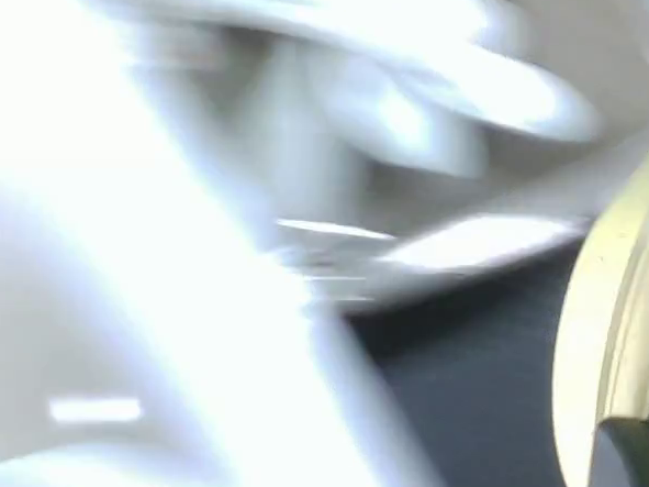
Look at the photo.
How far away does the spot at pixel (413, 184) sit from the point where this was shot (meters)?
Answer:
0.44
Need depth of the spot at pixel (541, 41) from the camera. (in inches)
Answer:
18
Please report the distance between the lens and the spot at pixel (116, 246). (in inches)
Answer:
16
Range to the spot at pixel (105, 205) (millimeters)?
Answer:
417
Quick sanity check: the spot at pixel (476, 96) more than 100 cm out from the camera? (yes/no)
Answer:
No.
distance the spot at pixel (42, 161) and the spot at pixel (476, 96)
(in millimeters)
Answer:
189
